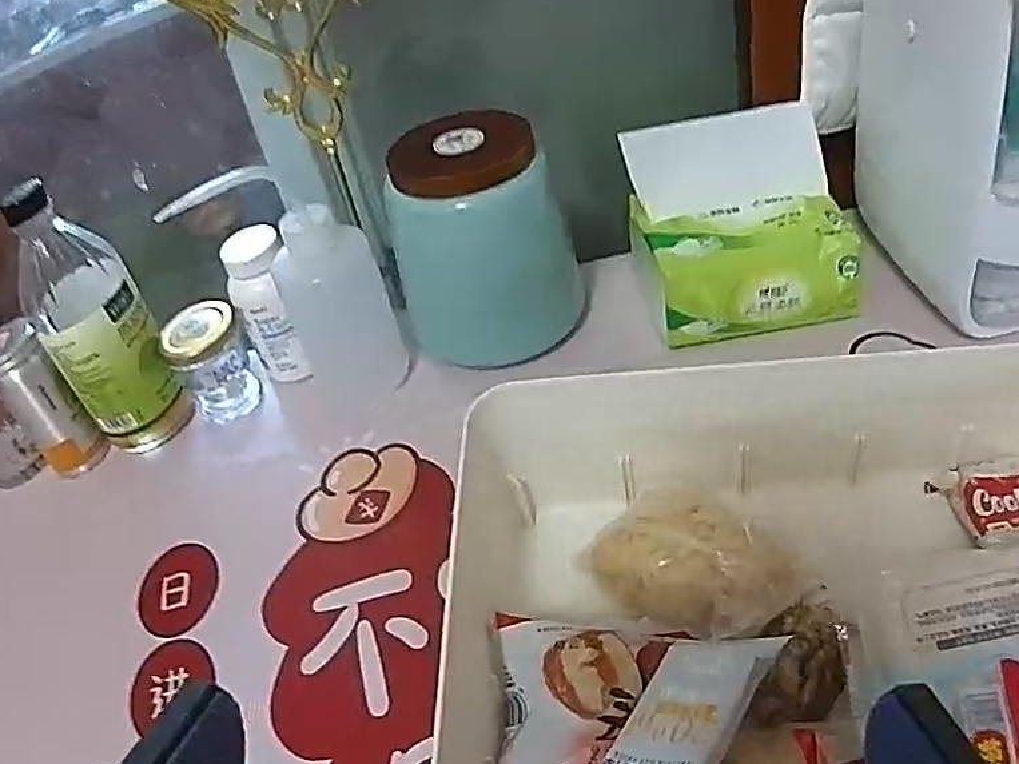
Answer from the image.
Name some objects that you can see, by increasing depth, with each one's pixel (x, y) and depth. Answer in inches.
1. green labeled glass bottle: [90, 315], 16.7 in
2. teal canister: [489, 273], 17.5 in
3. green tissue box: [736, 227], 17.7 in
4. small glass jar: [205, 343], 18.4 in

